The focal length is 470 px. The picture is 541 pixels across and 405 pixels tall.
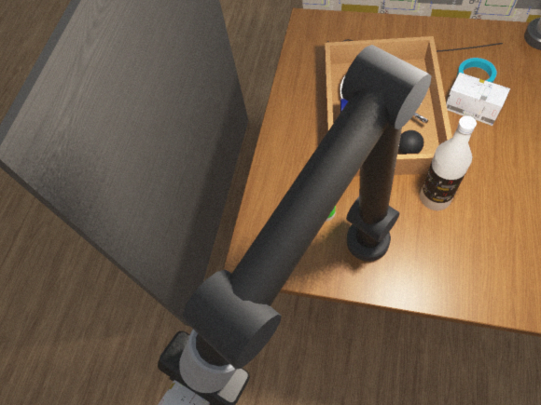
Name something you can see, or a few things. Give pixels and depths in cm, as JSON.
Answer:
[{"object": "box", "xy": [477, 99], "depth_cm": 118.0}, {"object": "bottle", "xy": [448, 168], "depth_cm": 97.1}, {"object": "ball", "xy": [410, 142], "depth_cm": 115.7}]

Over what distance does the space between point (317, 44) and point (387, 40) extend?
0.224 m

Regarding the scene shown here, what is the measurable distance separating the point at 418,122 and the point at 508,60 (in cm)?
34.6

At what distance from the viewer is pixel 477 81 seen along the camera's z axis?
1.201 metres

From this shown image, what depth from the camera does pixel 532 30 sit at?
4.330ft

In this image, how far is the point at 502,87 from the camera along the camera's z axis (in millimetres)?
1183

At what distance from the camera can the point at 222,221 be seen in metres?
1.916

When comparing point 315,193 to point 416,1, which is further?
point 416,1

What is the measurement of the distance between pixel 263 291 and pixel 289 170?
29.08 inches

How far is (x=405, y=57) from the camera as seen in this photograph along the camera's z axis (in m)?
1.351

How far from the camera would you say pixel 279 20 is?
95.36 inches

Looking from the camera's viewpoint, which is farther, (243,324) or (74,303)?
(74,303)

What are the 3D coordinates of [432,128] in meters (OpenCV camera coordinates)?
(0.432, -0.199, 1.242)

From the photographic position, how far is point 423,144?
3.834 feet

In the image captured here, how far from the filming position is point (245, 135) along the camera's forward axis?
210.4 cm

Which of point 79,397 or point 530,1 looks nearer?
point 530,1

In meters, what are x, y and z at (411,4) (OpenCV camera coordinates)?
(0.501, -0.704, 1.652)

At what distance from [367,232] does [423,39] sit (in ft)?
2.122
